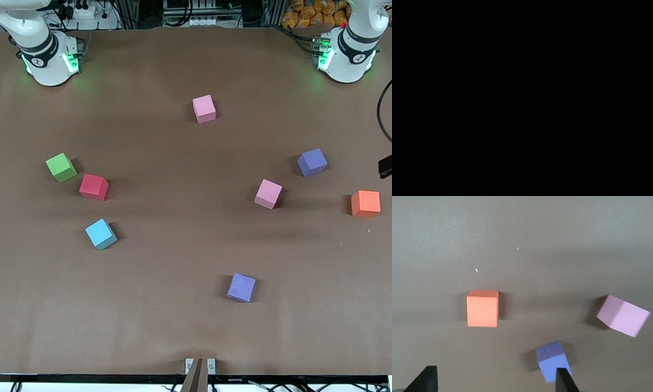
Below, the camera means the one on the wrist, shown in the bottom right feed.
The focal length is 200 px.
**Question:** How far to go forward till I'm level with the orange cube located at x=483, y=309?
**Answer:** 9 inches.

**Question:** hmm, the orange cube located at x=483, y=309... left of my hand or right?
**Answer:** Left.

